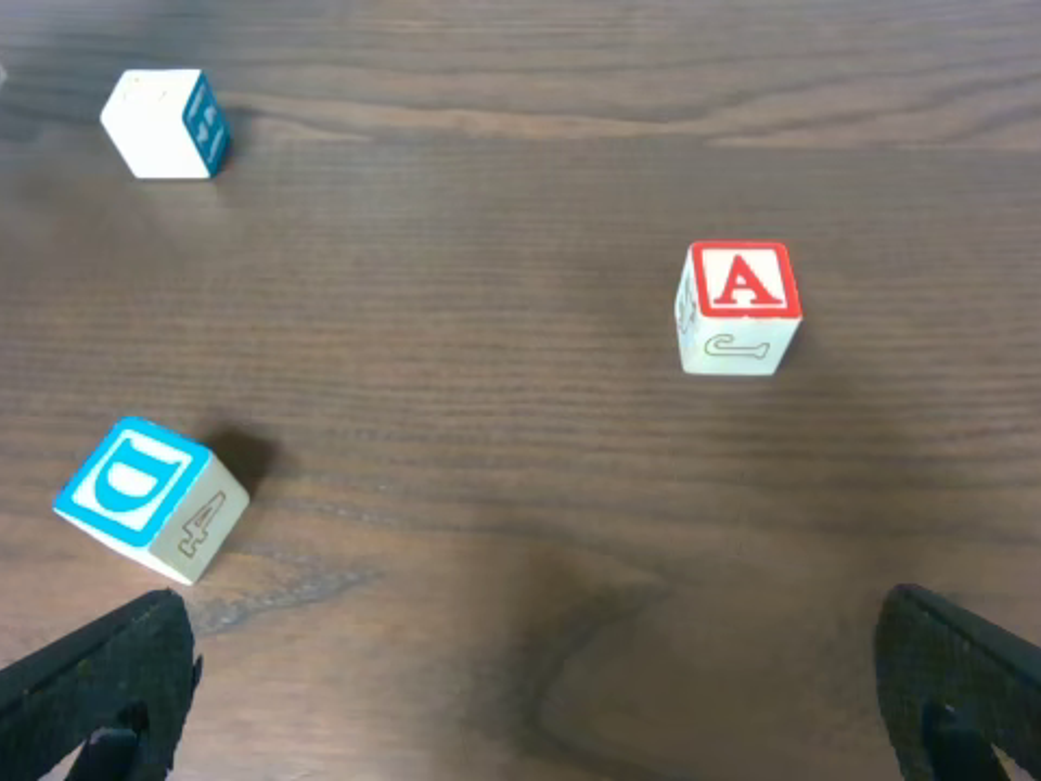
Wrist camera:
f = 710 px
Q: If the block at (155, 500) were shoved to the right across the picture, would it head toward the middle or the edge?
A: the middle
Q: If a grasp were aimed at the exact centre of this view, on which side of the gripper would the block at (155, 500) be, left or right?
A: left
